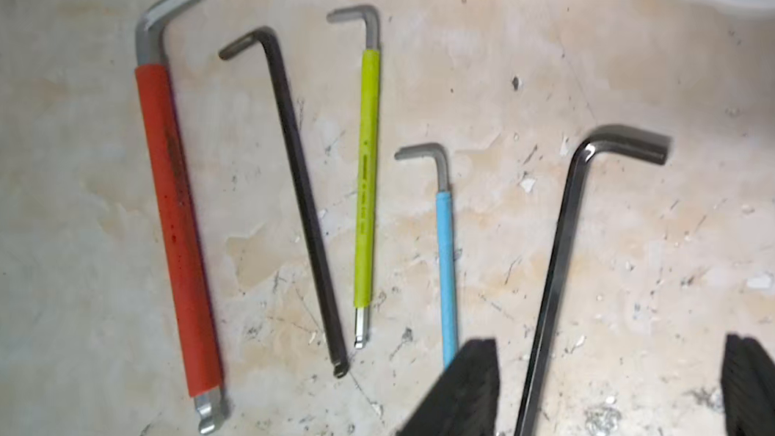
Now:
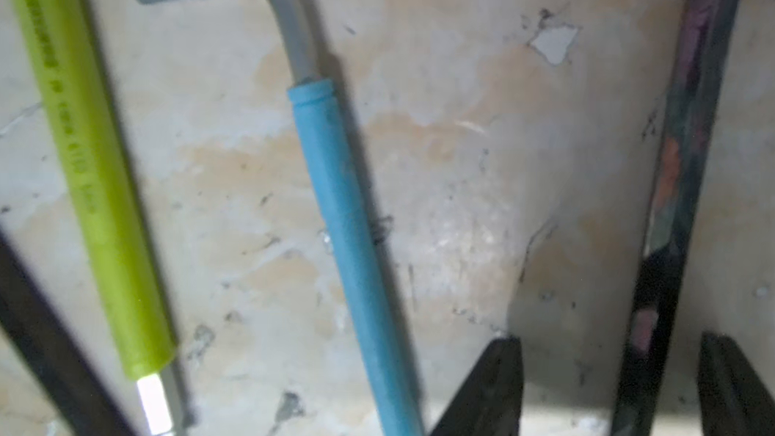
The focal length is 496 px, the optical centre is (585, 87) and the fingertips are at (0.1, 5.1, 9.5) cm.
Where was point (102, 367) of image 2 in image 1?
[340, 307]
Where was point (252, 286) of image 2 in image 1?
[405, 275]
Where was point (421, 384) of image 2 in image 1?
[459, 330]
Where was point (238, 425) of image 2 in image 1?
[385, 343]
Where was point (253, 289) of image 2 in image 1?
[405, 277]
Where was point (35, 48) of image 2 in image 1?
[360, 172]
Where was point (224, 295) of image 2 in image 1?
[394, 278]
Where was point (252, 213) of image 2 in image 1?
[412, 243]
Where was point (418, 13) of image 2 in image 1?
[483, 170]
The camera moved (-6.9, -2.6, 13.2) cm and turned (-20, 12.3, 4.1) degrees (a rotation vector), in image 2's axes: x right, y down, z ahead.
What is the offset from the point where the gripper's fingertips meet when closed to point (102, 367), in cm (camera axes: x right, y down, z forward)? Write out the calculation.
In image 1: (340, 307)
Lens distortion: small
Without the rotation = (340, 307) rotated by (20, -12.3, -4.1) degrees = (235, 157)
Disparity in y = 157 - 367 = -210 px
Pixels from centre = 157 - 87 = 70 px
Depth = (focal length × move down - pixels from centre × move ahead) / disparity = (496 × (-2.6) - 70 × 13.2) / (-210) = (-1289.6 - 924) / (-210) = -2213.6 / (-210) = 10.5 cm
Right of the camera ≈ -10.3 cm
Down from the camera ≈ 5.5 cm
Offset = (right, down, depth) - fingertips = (-10.3, 5.5, 10.5) - (0.1, 5.1, 9.5) = (-10.4, 0.4, 1.0) cm
Between the fingers? no
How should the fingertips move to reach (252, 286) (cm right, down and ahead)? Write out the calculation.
In image 1: (405, 275)
Lens distortion: small
Without the rotation = (405, 275) rotated by (20, -12.3, -4.1) degrees = (300, 119)
Disparity in y = 119 - 286 = -167 px
Pixels from centre = 119 - 87 = 32 px
Depth = (focal length × move down - pixels from centre × move ahead) / disparity = (496 × (-2.6) - 32 × 13.2) / (-167) = (-1289.6 - 422.4) / (-167) = -1712 / (-167) = 10.3 cm
Right of the camera ≈ -7.0 cm
Down from the camera ≈ 3.8 cm
Offset = (right, down, depth) - fingertips = (-7.0, 3.8, 10.3) - (0.1, 5.1, 9.5) = (-7.1, -1.3, 0.8) cm
Between the fingers? no
